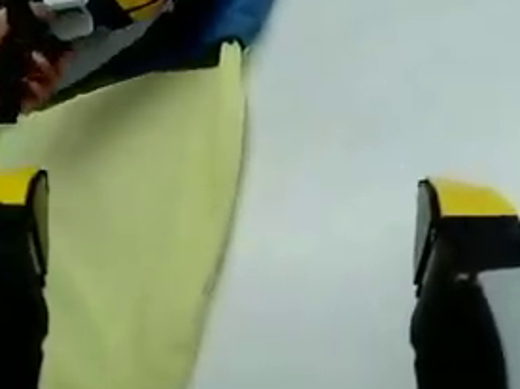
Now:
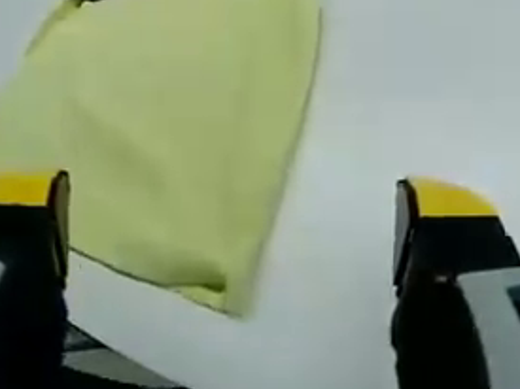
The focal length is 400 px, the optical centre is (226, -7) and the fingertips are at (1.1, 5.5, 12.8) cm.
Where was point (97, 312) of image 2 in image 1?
out of view
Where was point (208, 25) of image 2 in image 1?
[131, 146]
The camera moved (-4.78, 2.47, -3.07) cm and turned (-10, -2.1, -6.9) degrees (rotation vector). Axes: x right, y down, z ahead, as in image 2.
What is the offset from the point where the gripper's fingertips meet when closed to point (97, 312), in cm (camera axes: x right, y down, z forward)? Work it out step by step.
Same point in image 1: out of view, so can't triangulate
Estimated depth ≈ 13.7 cm
Right of the camera ≈ -6.1 cm
Down from the camera ≈ 15.2 cm
Offset = (right, down, depth) - fingertips = (-6.1, 15.2, 13.7) - (1.1, 5.5, 12.8) = (-7.2, 9.7, 0.9) cm
Is that point where the fingertips would close? no
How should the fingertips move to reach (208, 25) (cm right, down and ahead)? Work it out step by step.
Same point in image 1: (131, 146)
Lens distortion: too large to triangulate
Estimated depth ≈ 28.6 cm
Right of the camera = (x - centre x) * depth / focal length = (208 - 226) * 28.6 / 400 = -1.3 cm
Down from the camera = (y - centre y) * depth / focal length = (25 - (-7)) * 28.6 / 400 = 2.3 cm
Offset = (right, down, depth) - fingertips = (-1.3, 2.3, 28.6) - (1.1, 5.5, 12.8) = (-2.4, -3.2, 15.8) cm
Is that point where the fingertips would close? no
